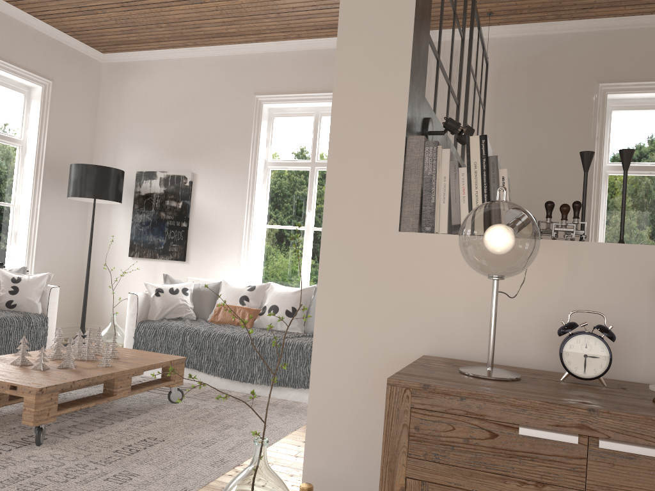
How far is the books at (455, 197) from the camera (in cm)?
161.1
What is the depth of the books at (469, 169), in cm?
162.8
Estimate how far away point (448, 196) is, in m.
1.637
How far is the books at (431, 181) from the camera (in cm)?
166.2
